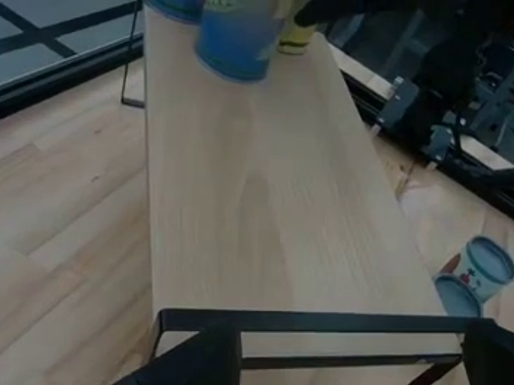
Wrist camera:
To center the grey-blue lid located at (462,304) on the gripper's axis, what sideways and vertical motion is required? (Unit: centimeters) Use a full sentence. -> Aligning the claw with the grey-blue lid located at (462,304) in the gripper's own frame takes 14.1 centimeters to the right and 15.5 centimeters down.
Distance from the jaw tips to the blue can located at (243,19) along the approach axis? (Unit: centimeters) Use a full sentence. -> The along-axis distance from the fingertips to the blue can located at (243,19) works out to 30.2 centimeters.
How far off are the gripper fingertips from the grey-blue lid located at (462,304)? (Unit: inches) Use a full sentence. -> The grey-blue lid located at (462,304) lies roughly 16.3 inches from the fingertips.
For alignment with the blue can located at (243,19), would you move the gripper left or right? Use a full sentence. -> Horizontally, the blue can located at (243,19) is offset from the gripper to the left.
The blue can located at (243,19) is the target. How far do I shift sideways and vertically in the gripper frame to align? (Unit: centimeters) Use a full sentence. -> The sideways and vertical offset from the gripper's axis to the blue can located at (243,19) is 6.8 centimeters to the left and 10.9 centimeters up.
